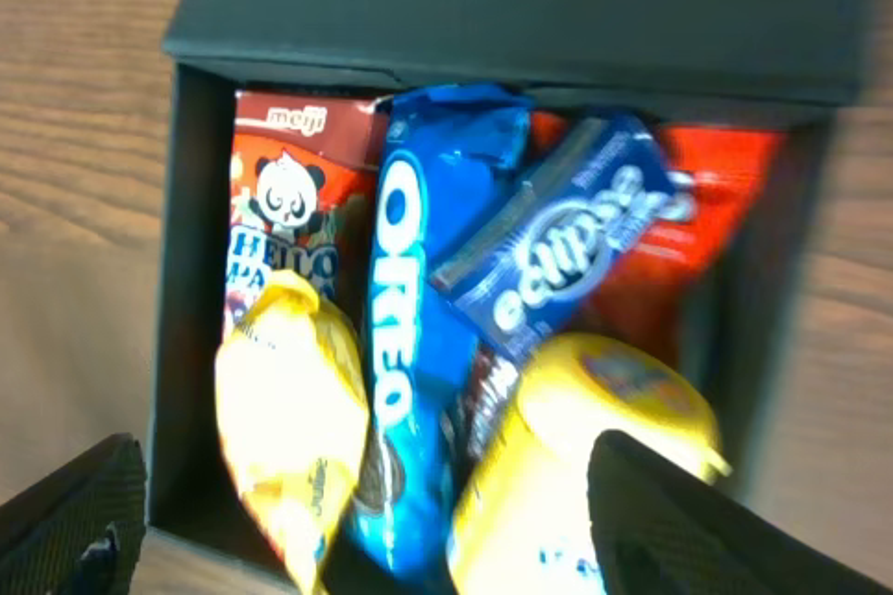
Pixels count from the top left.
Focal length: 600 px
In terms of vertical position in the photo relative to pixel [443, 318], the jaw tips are further down.
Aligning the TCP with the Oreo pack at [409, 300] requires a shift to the right.
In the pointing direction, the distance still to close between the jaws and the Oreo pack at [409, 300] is 96 millimetres.
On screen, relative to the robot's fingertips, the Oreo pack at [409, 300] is higher.
